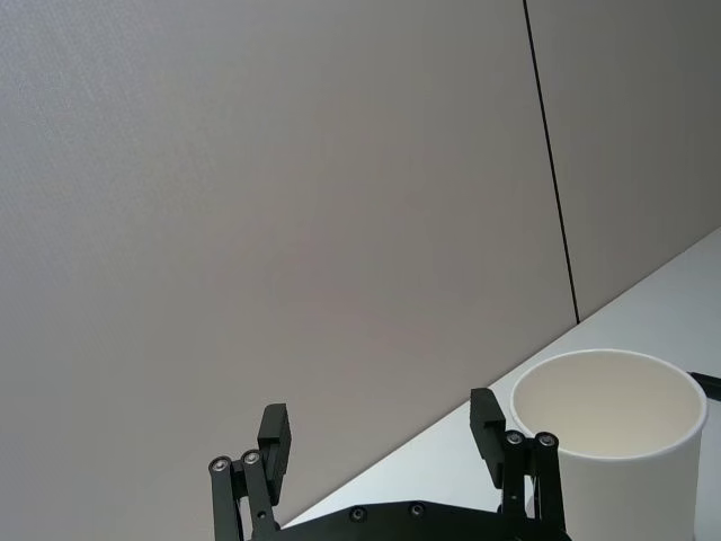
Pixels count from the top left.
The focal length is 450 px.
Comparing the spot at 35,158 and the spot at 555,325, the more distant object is the spot at 555,325.
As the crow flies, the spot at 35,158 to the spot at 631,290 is 23.2 inches.
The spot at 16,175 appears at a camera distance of 9.6 inches.
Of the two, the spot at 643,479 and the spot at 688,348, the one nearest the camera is the spot at 643,479.
